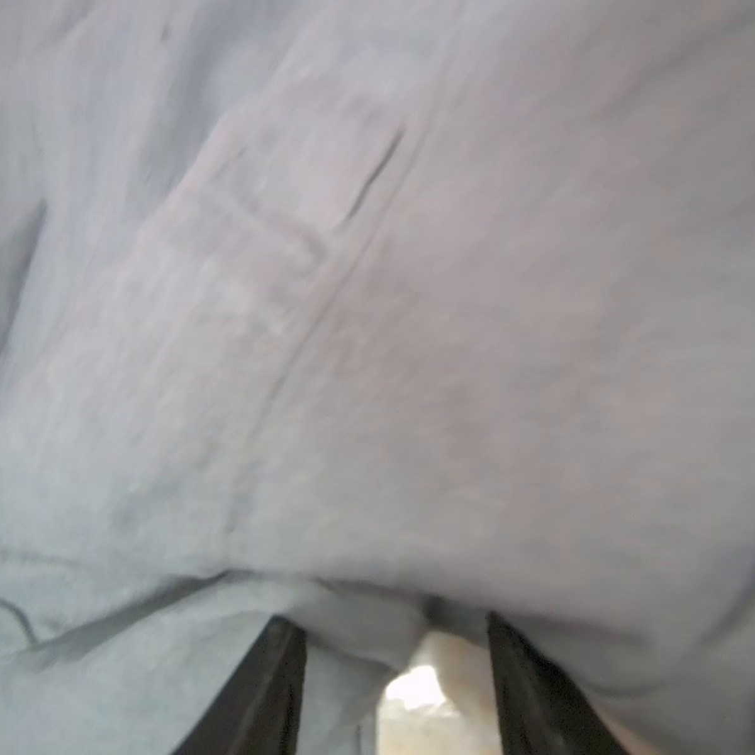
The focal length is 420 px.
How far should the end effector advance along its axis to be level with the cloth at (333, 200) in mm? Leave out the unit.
49
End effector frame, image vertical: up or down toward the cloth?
up
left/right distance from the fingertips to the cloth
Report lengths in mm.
13 to the left
